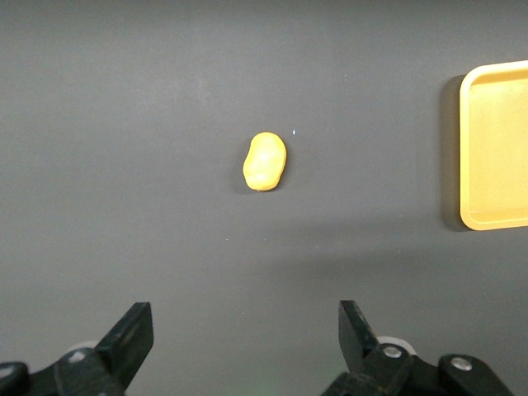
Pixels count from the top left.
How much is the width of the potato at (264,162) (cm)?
Approx. 6.2 cm
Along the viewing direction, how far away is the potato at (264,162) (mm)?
Approx. 493 mm
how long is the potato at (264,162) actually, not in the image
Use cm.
Approx. 9.3 cm
